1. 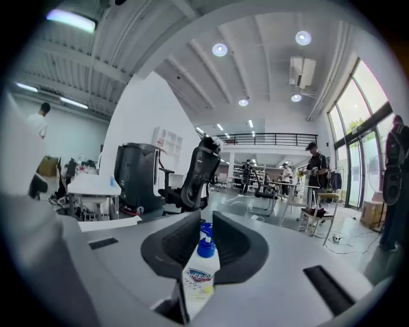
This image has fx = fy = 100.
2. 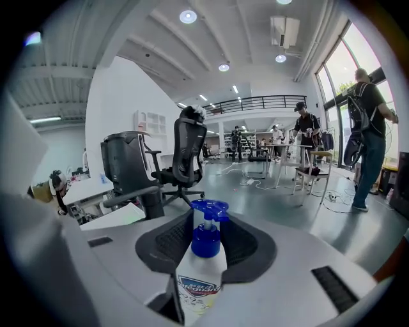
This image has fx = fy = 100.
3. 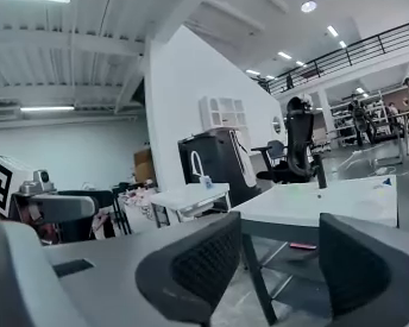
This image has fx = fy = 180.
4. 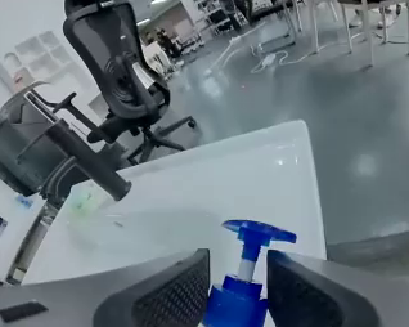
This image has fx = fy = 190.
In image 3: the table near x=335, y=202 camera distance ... 1.9 ft
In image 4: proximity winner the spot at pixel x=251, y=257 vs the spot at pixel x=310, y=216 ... the spot at pixel x=251, y=257
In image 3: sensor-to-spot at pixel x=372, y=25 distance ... 9.8 ft
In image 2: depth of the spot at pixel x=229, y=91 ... 18.8 ft
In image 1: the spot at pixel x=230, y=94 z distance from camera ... 18.1 ft
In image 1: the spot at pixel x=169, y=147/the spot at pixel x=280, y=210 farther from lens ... the spot at pixel x=169, y=147
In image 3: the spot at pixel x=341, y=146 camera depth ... 16.4 ft
